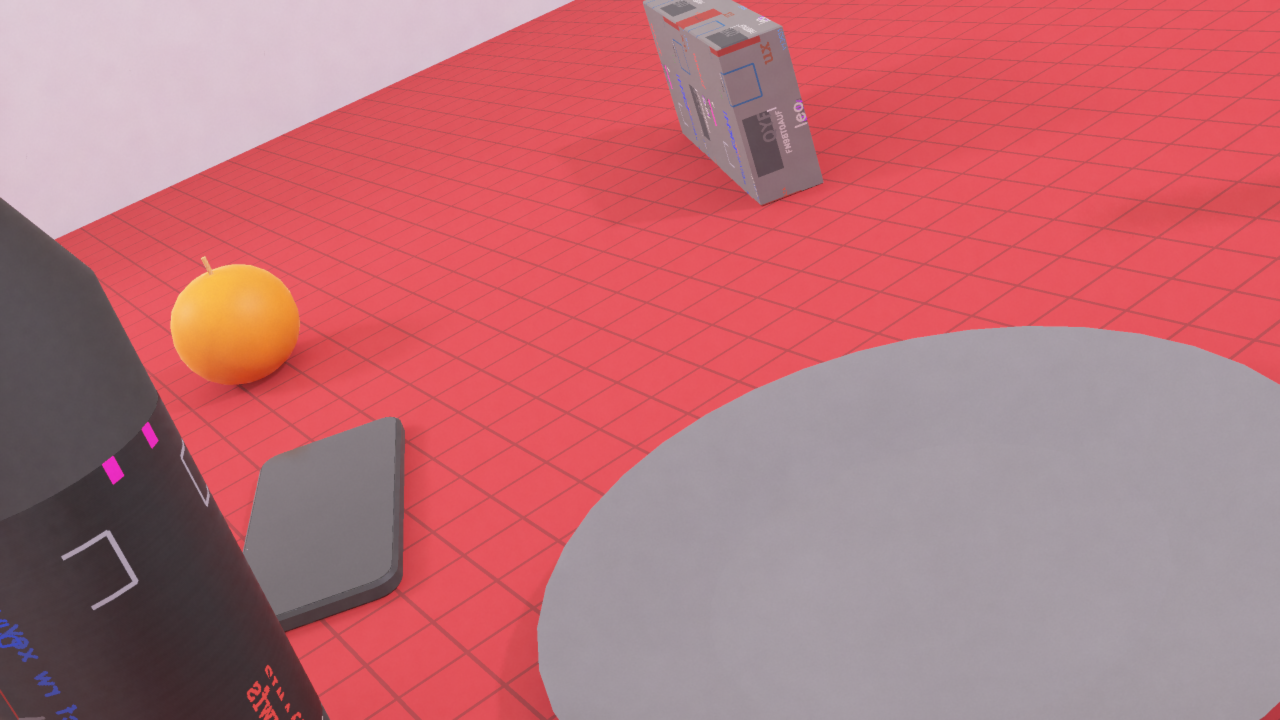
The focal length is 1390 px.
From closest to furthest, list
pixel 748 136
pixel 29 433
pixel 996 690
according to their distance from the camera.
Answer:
pixel 29 433 → pixel 996 690 → pixel 748 136

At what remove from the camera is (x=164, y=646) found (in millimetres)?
356

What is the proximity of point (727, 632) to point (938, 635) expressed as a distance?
0.069 m

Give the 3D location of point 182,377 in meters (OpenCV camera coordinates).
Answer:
(-0.268, 0.010, 0.815)

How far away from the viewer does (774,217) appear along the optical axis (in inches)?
29.66

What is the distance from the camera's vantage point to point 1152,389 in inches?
18.69

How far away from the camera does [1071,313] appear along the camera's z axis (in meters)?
0.566

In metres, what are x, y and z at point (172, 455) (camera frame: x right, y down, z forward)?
(-0.122, 0.025, 0.364)

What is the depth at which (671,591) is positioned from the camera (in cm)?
46.8

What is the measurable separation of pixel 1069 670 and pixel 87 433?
267mm

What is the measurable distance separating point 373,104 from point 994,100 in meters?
0.672

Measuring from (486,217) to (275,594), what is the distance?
1.325 ft

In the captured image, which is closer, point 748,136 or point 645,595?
point 645,595

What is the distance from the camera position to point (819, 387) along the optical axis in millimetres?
539

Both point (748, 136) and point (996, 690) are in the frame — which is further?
point (748, 136)

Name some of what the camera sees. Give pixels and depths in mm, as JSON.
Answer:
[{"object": "phone", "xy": [330, 523], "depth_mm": 584}, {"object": "plate", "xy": [941, 543], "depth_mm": 454}]

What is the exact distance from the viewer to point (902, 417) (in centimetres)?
51.8

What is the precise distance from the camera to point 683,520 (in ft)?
1.635
